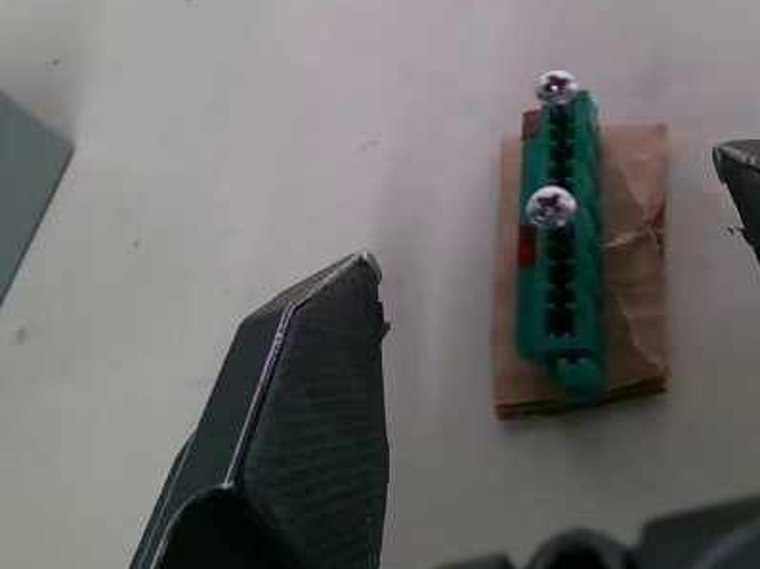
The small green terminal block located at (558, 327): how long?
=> 4.8 cm
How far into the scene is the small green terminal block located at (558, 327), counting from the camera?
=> 10.1 cm
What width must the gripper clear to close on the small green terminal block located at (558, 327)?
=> 1.2 cm
